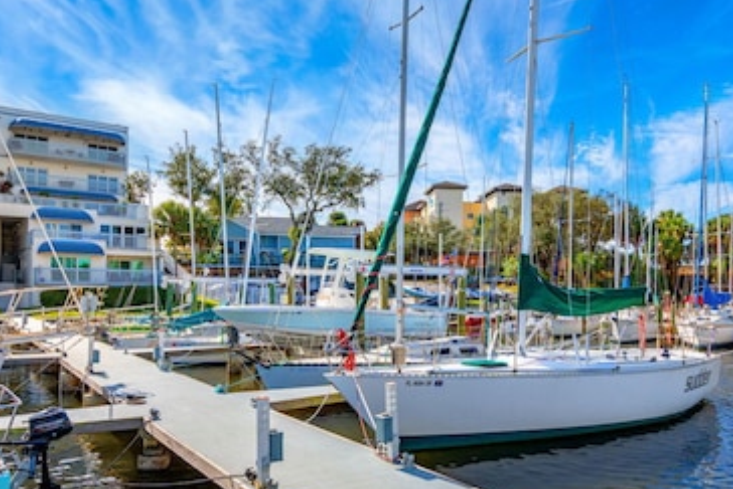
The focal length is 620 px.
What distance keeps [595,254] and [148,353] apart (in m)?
49.1

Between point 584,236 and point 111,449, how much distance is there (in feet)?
185

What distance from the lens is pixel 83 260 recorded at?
1695 inches

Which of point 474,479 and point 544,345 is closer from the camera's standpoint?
point 474,479

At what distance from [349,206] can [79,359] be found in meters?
39.0

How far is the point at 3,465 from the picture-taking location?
807 centimetres

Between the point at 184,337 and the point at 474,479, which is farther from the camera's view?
the point at 184,337

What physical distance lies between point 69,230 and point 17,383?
2471 cm

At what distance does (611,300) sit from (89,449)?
39.3ft

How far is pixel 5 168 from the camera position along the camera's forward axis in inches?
1925

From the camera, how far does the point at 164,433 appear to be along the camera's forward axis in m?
11.0

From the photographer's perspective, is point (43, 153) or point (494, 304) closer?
point (494, 304)

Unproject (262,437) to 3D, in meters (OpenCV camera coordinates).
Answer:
(-1.32, 2.48, 7.80)

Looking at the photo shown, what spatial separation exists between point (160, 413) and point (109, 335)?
1483 centimetres

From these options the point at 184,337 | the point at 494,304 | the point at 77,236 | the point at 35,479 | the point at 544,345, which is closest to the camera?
the point at 35,479

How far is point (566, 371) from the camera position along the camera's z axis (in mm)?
12921

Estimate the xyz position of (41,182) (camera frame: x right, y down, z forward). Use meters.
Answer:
(-24.78, -4.58, 48.97)

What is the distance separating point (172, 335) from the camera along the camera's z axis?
26217mm

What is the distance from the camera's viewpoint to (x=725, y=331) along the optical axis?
34564 millimetres

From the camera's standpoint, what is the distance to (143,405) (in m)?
13.0

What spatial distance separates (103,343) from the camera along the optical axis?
2505 centimetres

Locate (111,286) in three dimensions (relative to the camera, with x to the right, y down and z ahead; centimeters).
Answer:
(-1708, 297, 4231)

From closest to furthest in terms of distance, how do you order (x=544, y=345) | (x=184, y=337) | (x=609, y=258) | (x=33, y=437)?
(x=33, y=437), (x=544, y=345), (x=184, y=337), (x=609, y=258)
